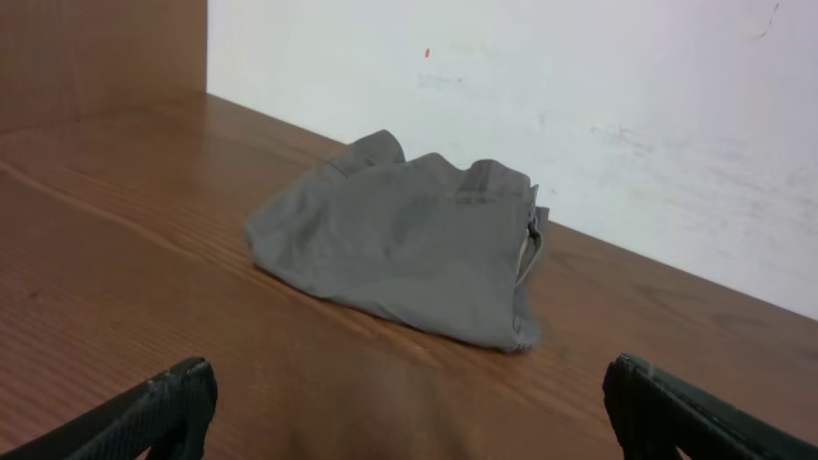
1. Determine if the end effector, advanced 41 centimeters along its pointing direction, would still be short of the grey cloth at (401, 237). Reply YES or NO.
NO
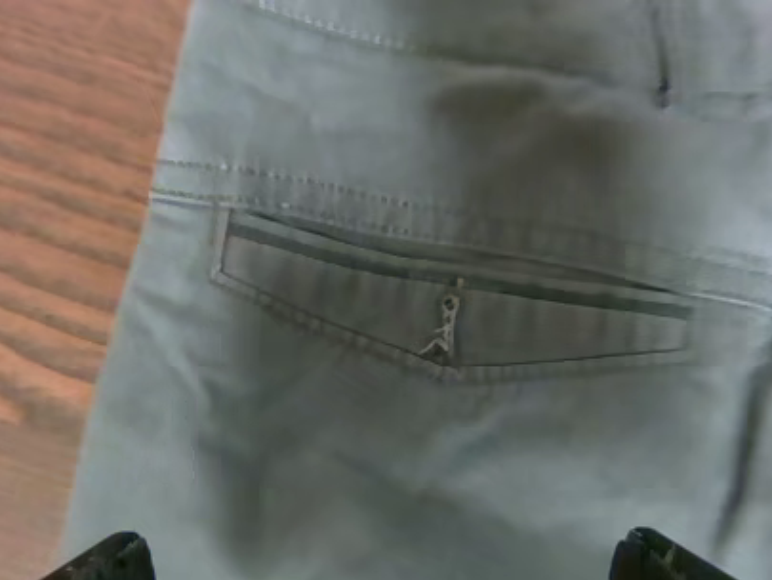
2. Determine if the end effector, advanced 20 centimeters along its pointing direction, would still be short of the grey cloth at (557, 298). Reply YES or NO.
NO
